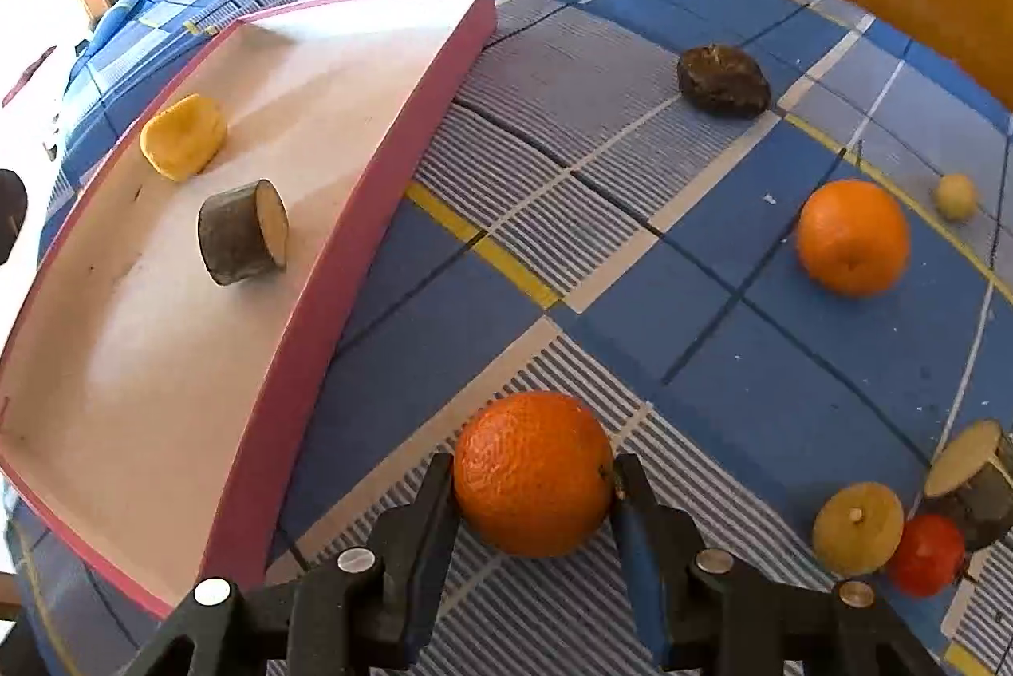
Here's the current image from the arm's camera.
(1) Asked which side of the orange at <533, 457> the tan round fruit at <856, 537> is on, which answer would be the truth, left or right?
Solution: right
(2) In a mirrored, selfie-style preview of this shot, which way from the red fruit at <927, 562> is the orange at <533, 457>: left or right?
Solution: right
